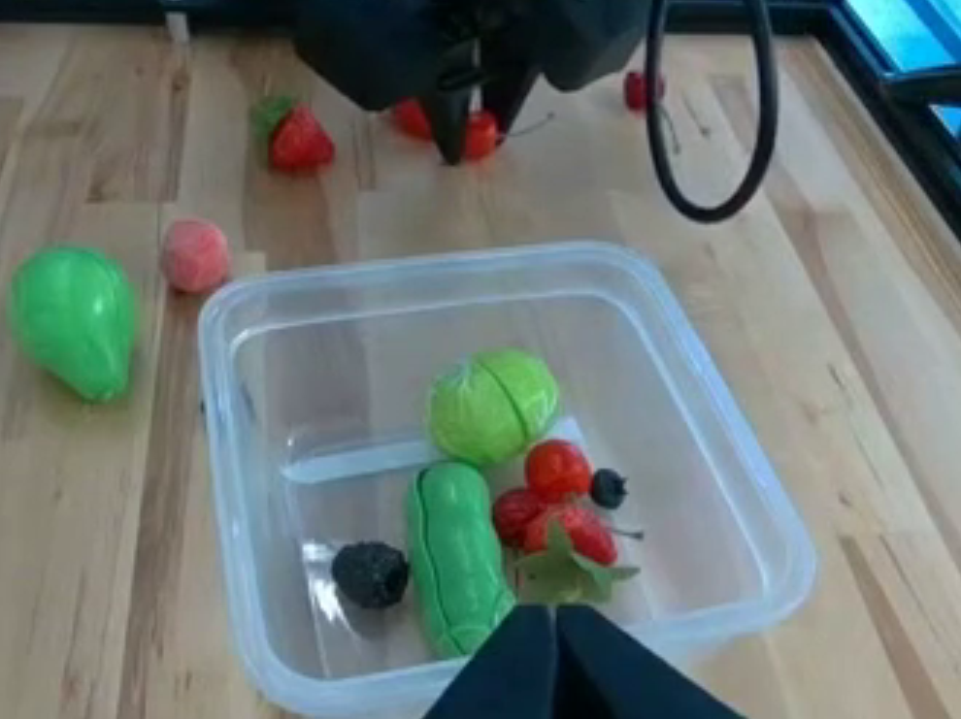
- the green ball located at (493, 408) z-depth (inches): 14.0
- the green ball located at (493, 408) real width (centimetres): 5.2
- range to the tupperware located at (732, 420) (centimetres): 32.0
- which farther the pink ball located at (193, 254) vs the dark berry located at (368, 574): pink ball
